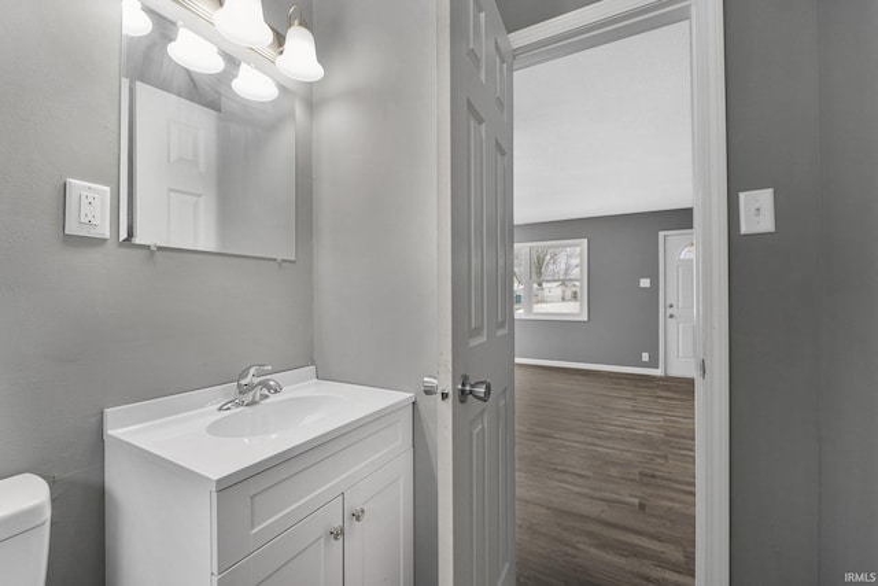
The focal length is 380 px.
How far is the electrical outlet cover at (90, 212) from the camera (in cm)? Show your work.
Opposite edges: (87, 181), (87, 237)
Actual size ≈ 14.8 cm
Size in pixels = 237 - 181 = 56 px
Distance = focal length × actual size / size in pixels = 380 × 14.8 / 56 = 100.4 cm
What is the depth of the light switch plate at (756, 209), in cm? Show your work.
Opposite edges: (757, 189), (757, 234)
Actual size ≈ 12.9 cm
Size in pixels = 234 - 189 = 45 px
Distance = focal length × actual size / size in pixels = 380 × 12.9 / 45 = 108.9 cm
